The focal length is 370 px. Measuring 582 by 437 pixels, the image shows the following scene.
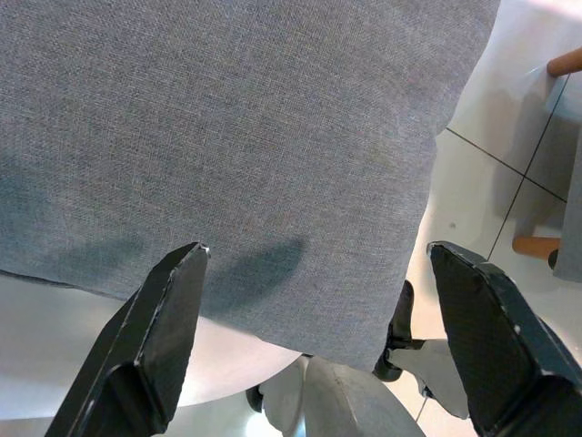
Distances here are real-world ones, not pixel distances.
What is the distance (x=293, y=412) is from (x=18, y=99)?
0.32 m

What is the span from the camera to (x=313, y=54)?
0.15 metres

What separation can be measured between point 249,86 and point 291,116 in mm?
21

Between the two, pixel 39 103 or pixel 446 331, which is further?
pixel 39 103

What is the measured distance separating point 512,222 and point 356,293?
708 millimetres

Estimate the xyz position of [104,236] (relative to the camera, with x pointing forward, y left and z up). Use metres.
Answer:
(0.161, 0.080, -0.008)

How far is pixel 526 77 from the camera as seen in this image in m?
0.75

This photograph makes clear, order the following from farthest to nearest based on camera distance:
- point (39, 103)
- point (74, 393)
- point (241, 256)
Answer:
1. point (241, 256)
2. point (39, 103)
3. point (74, 393)

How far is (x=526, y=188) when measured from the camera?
30.07 inches

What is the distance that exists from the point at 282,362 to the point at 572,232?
0.62 m

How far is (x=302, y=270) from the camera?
7.00 inches

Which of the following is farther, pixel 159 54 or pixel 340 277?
pixel 340 277

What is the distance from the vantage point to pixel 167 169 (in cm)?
14.8

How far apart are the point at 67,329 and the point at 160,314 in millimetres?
169

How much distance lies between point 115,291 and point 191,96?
0.347ft

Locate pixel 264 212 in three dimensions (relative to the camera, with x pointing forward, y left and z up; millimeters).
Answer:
(160, 11, 2)

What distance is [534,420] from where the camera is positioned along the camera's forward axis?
2.67 inches

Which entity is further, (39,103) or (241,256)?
(241,256)

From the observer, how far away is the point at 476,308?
0.274 feet

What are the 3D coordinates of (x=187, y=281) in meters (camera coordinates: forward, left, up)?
(0.093, 0.025, -0.016)

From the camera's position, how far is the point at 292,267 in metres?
0.18

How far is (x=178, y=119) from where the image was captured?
0.14 m

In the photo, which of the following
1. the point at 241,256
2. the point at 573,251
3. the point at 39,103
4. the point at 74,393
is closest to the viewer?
the point at 74,393
